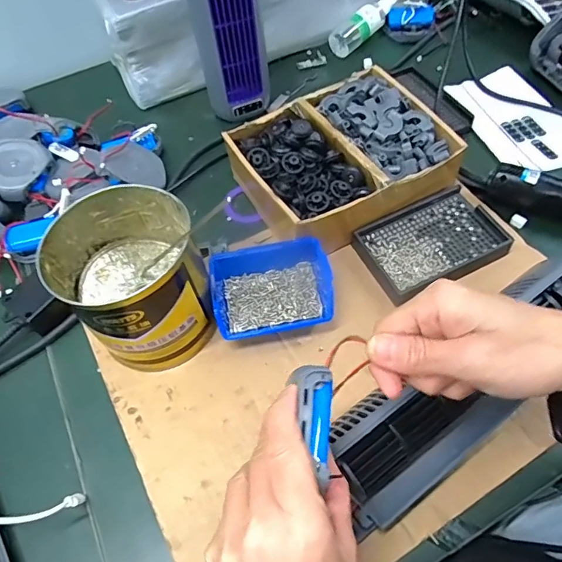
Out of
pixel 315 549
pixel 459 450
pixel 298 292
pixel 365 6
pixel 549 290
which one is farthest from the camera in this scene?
pixel 365 6

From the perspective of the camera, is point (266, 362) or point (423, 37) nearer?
point (266, 362)

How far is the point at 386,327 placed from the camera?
268mm

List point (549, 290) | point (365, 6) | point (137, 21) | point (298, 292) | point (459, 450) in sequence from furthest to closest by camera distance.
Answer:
point (365, 6) > point (137, 21) > point (298, 292) > point (549, 290) > point (459, 450)

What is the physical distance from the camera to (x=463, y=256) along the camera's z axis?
0.46 m

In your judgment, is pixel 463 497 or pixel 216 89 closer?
pixel 463 497

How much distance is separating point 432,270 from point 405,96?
0.20m

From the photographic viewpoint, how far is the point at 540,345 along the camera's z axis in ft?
0.74

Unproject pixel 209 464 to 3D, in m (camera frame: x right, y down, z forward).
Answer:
(-0.060, 0.153, 0.377)

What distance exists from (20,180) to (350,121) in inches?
15.21

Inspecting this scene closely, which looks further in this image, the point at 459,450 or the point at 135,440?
the point at 135,440

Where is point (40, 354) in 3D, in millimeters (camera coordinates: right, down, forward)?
(-236, 72, 446)

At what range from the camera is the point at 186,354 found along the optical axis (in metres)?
0.43

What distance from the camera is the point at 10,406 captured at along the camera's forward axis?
41.7 centimetres

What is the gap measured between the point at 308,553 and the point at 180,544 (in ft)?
0.60

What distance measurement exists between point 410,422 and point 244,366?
6.35 inches

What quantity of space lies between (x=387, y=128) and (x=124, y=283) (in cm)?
30.8

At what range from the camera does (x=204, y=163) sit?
0.57m

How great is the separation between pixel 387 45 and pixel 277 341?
1.690 feet

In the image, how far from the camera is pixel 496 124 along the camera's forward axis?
1.899 feet

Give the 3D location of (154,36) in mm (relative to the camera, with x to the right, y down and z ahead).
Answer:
(-164, -318, 588)

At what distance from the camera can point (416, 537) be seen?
0.34m

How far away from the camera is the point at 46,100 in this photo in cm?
66.6
